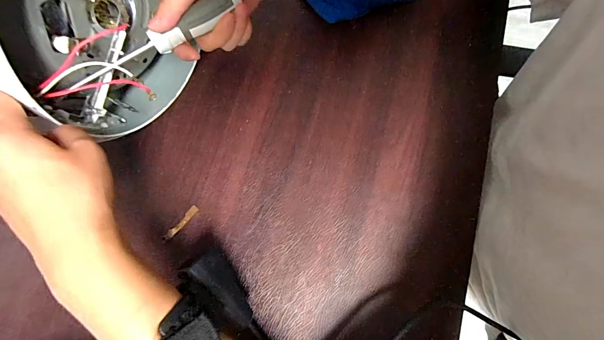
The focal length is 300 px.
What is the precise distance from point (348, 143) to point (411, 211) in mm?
94

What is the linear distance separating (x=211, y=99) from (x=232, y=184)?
0.344ft

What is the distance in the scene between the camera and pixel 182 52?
27.4cm

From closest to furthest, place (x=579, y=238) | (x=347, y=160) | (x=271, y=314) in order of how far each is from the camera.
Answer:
1. (x=579, y=238)
2. (x=271, y=314)
3. (x=347, y=160)

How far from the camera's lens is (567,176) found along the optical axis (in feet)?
0.650

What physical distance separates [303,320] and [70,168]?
222mm

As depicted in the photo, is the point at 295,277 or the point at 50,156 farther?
the point at 295,277

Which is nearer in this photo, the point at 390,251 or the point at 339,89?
the point at 390,251

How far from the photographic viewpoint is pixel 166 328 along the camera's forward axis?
7.36 inches

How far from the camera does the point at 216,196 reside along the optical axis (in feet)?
1.036

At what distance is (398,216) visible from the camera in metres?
0.301

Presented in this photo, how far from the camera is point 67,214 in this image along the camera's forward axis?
0.185 metres

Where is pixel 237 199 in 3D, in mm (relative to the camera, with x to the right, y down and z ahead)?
(-67, 31, 314)

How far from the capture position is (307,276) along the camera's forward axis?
0.291 metres

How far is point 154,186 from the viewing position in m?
0.326

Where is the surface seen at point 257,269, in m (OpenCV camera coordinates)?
(-0.043, 0.097, 0.296)

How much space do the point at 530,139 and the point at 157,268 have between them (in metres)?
0.352

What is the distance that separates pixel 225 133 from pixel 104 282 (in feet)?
0.623

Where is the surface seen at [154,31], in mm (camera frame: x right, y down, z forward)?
(-123, -116, 254)

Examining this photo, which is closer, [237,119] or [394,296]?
[394,296]

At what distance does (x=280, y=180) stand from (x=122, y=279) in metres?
0.168

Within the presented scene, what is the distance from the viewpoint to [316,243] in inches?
11.74

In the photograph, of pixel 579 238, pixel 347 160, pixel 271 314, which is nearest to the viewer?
pixel 579 238
